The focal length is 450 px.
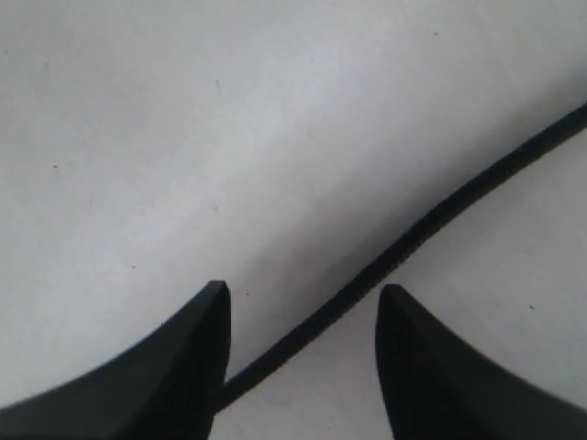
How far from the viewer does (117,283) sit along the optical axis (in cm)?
15.7

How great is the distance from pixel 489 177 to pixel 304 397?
9.5 centimetres

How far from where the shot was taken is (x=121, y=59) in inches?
5.84

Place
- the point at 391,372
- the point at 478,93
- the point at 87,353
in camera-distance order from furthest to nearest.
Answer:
the point at 87,353
the point at 478,93
the point at 391,372

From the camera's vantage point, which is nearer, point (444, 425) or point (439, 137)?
point (444, 425)

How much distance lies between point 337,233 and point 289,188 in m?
0.022

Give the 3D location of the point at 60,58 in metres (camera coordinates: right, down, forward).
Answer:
(-0.076, -0.047, 0.150)

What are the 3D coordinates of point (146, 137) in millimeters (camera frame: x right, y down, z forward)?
(-48, -21, 151)

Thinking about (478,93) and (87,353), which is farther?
(87,353)

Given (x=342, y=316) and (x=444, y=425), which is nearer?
(x=444, y=425)

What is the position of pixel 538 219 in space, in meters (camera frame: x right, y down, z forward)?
(0.077, 0.005, 0.143)

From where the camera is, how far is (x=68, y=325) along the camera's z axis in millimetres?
161

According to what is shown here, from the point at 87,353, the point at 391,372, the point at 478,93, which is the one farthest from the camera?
the point at 87,353

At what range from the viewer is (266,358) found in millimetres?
156

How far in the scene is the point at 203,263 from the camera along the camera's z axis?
15.4cm

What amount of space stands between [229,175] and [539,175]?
0.098 m

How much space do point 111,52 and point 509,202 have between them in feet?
0.447

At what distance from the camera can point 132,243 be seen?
0.155m

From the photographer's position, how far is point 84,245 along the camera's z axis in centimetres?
15.7

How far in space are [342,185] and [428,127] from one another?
0.106 ft

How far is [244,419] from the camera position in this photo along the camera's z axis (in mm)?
159

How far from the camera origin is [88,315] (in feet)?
0.523

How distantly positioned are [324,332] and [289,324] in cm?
1.2
